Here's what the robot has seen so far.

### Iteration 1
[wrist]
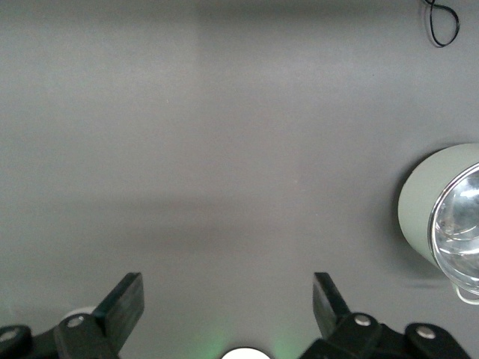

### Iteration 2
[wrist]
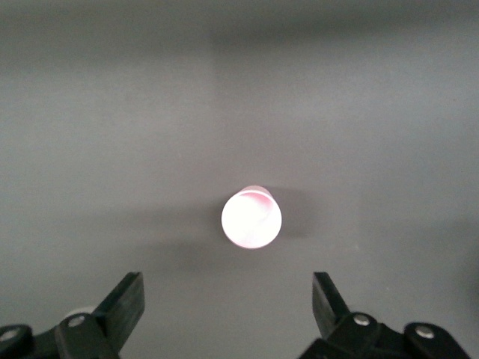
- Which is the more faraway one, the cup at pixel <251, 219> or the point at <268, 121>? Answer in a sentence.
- Of the cup at pixel <251, 219> and the point at <268, 121>, the one sitting further away is the point at <268, 121>.

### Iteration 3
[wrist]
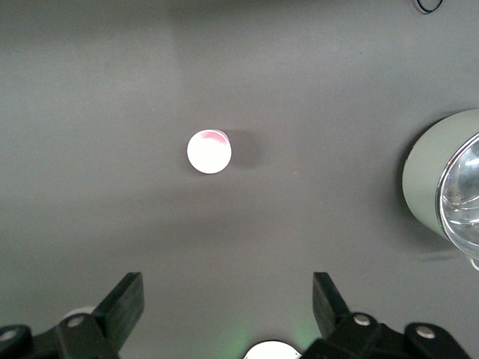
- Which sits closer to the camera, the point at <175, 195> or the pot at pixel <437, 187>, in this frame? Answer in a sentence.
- Of the point at <175, 195> and the pot at pixel <437, 187>, the one in front from the camera's view is the pot at pixel <437, 187>.
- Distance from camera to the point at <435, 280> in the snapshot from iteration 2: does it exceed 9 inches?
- yes
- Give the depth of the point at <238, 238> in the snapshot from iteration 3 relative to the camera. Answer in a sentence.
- Along the camera's viewing axis, the point at <238, 238> in the snapshot from iteration 3 is 25.1 inches out.
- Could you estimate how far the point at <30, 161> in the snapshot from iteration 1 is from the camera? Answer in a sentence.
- In camera coordinates, the point at <30, 161> in the snapshot from iteration 1 has a depth of 24.8 inches.
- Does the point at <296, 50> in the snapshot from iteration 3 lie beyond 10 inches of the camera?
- yes
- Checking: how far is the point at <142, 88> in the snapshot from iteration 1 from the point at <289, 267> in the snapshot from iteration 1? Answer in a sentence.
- The distance of the point at <142, 88> in the snapshot from iteration 1 from the point at <289, 267> in the snapshot from iteration 1 is about 19.5 inches.
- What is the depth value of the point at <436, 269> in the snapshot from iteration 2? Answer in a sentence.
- Looking through the camera, the point at <436, 269> in the snapshot from iteration 2 is about 17.4 inches away.
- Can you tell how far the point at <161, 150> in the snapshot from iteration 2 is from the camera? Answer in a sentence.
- The depth of the point at <161, 150> in the snapshot from iteration 2 is 17.6 inches.
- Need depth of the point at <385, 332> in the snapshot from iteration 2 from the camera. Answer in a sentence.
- The estimated depth of the point at <385, 332> in the snapshot from iteration 2 from the camera is 4.1 inches.
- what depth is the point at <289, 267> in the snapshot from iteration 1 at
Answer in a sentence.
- Measured from the camera, the point at <289, 267> in the snapshot from iteration 1 is 25.5 inches away.
